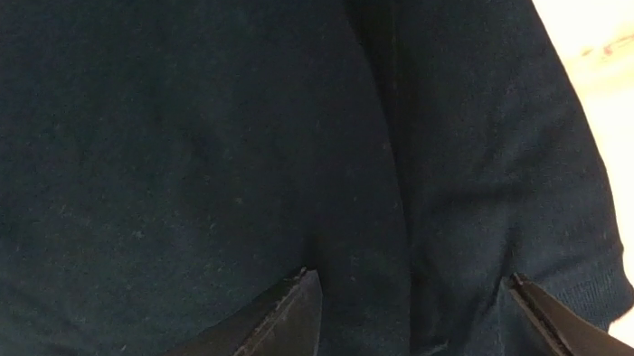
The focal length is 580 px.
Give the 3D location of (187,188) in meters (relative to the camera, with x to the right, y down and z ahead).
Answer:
(-0.033, 0.003, 0.159)

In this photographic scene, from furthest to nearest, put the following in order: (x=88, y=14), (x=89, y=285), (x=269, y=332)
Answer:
(x=89, y=285) → (x=88, y=14) → (x=269, y=332)

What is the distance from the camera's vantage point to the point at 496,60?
0.491 feet

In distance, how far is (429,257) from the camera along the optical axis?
171 mm

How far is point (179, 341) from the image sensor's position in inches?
6.73

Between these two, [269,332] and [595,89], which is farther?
[595,89]

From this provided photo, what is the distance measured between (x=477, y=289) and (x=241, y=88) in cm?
8.9

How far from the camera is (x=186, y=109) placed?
153 millimetres

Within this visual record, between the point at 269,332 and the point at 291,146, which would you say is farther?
the point at 291,146

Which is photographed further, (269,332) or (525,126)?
(525,126)

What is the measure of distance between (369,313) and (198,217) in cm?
5.5

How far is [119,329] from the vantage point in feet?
0.56

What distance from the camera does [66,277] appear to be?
0.17m

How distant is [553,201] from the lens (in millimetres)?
160

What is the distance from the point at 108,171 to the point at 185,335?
0.05m

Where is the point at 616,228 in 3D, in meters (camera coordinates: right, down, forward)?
(0.090, 0.015, 0.163)

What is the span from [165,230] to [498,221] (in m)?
0.09

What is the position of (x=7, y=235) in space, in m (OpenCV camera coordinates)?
(-0.078, 0.015, 0.161)

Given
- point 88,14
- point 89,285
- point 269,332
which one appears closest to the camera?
point 269,332

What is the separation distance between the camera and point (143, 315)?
0.17 metres

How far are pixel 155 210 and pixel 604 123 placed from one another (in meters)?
0.13

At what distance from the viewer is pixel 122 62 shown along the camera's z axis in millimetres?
150

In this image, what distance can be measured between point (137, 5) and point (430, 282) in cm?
10.7
